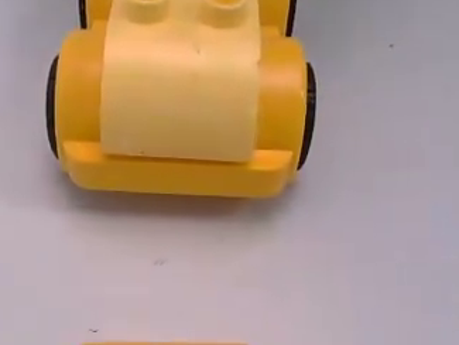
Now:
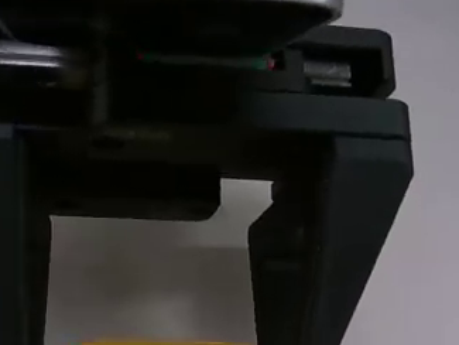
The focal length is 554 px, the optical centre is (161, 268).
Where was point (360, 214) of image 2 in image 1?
moved
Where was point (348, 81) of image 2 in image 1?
out of view
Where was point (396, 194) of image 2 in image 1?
moved
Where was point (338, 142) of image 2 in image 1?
moved
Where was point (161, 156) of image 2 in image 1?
out of view
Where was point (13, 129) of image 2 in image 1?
moved
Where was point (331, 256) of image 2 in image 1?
moved
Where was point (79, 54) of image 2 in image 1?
moved
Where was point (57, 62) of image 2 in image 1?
out of view
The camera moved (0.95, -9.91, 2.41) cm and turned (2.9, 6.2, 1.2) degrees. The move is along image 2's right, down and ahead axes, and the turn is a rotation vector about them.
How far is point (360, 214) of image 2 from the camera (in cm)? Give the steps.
Same point in image 1: it moved, so can't triangulate
Depth by eye ~ 11.6 cm
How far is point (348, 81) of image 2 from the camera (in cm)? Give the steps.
Same point in image 1: out of view, so can't triangulate
Depth by eye ~ 12.5 cm
